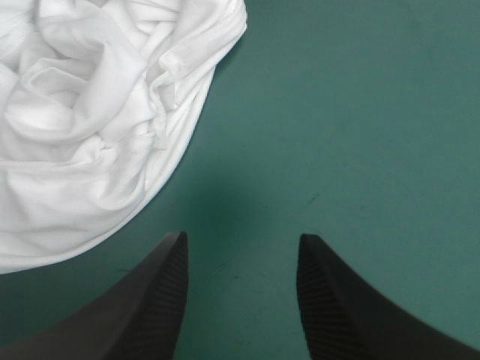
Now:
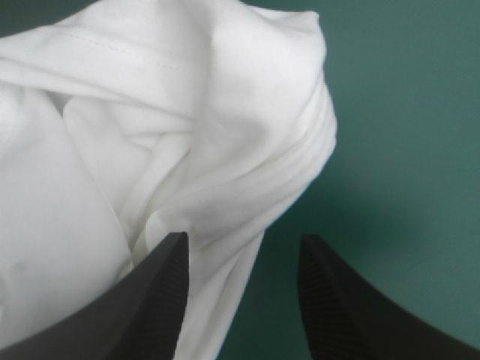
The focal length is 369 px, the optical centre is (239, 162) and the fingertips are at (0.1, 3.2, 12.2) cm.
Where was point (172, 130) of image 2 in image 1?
[163, 19]
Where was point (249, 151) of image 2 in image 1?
[207, 18]
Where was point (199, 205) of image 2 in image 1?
[183, 49]
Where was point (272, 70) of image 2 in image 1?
out of view
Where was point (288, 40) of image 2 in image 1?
out of view
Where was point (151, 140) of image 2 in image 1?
[151, 26]
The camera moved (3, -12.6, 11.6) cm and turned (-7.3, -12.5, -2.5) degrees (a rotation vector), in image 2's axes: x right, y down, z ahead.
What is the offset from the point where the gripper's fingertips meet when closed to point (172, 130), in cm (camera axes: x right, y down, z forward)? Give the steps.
Match in image 1: (163, 19)
Lens distortion: small
With the camera's turn undone = (163, 19) rotated by (7.3, 12.5, 2.5) degrees = (250, -36)
Shift in y = -36 - 130 = -166 px
Pixels from centre = -36 - 162 = -198 px
Depth = (focal length * move down - pixels from centre * move ahead) / shift = (369 * (-12.6) - (-198) * 11.6) / (-166) = (-4649.4 - (-2296.8)) / (-166) = -2352.6 / (-166) = 14.2 cm
Right of the camera = (x - centre x) * depth / focal length = (172 - 239) * 14.2 / 369 = -2.6 cm
Down from the camera = (y - centre y) * depth / focal length = (130 - 162) * 14.2 / 369 = -1.2 cm
From the fingertips = (right, down, depth) - fingertips = (-2.6, -1.2, 14.2) - (0.1, 3.2, 12.2) = (-2.7, -4.4, 2.0) cm
Between the fingers? no
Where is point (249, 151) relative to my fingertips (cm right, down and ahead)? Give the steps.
Match in image 1: (207, 18)
Lens distortion: small
With the camera's turn undone = (207, 18) rotated by (7.3, 12.5, 2.5) degrees = (296, -40)
Shift in y = -40 - 151 = -191 px
Pixels from centre = -40 - 162 = -202 px
Depth = (focal length * move down - pixels from centre * move ahead) / shift = (369 * (-12.6) - (-202) * 11.6) / (-191) = (-4649.4 - (-2343.2)) / (-191) = -2306.2 / (-191) = 12.1 cm
Right of the camera = (x - centre x) * depth / focal length = (249 - 239) * 12.1 / 369 = 0.3 cm
Down from the camera = (y - centre y) * depth / focal length = (151 - 162) * 12.1 / 369 = -0.4 cm
From the fingertips = (right, down, depth) - fingertips = (0.3, -0.4, 12.1) - (0.1, 3.2, 12.2) = (0.2, -3.6, -0.1) cm
Between the fingers? no
